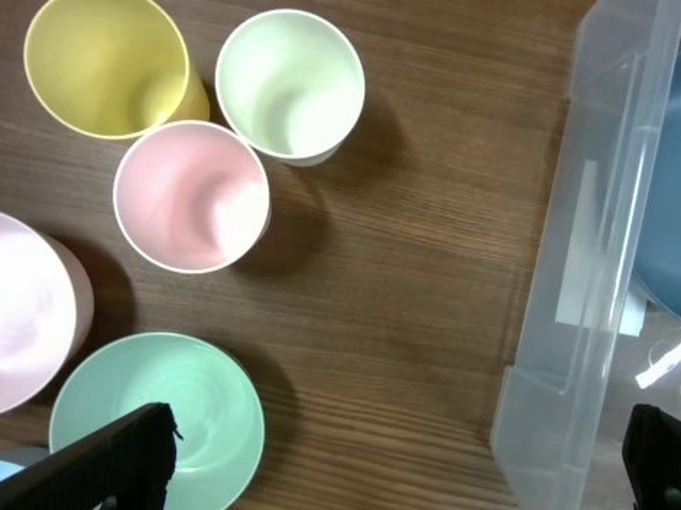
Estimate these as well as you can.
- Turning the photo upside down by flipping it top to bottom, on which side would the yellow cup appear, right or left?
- left
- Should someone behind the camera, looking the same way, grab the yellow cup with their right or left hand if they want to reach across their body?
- right
